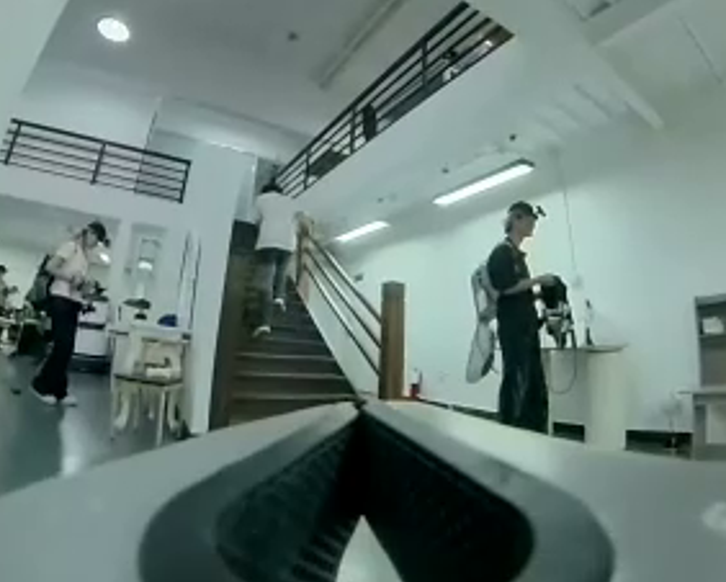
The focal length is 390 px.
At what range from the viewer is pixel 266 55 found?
5.441 m

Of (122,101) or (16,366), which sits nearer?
(16,366)

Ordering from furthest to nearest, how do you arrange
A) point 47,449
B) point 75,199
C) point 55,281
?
1. point 75,199
2. point 55,281
3. point 47,449

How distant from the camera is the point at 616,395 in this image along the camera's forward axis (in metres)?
2.427

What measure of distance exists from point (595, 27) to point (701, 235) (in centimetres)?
162.8

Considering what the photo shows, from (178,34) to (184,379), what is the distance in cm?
536.4

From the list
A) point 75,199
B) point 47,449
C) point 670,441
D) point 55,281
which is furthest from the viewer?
point 75,199

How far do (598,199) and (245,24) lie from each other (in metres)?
5.281

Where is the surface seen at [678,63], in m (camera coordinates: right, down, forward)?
(2.221, -1.462, 1.975)

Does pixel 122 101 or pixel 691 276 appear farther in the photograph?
pixel 122 101

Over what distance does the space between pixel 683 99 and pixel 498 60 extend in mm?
1560

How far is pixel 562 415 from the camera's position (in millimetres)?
2988

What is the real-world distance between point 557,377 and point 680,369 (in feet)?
3.136

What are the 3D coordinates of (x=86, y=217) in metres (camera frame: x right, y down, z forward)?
(-4.254, -0.992, 5.105)

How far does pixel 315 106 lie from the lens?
6547 millimetres

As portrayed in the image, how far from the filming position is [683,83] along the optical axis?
2.171 m

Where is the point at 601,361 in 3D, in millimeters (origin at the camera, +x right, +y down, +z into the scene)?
(1632, 532, 2503)

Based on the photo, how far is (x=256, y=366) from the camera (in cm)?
315.0

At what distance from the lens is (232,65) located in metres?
5.595

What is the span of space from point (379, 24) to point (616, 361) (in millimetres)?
5125

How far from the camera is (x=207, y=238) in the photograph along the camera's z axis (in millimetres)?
2739

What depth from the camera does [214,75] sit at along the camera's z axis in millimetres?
5645

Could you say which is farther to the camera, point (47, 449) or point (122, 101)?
point (122, 101)
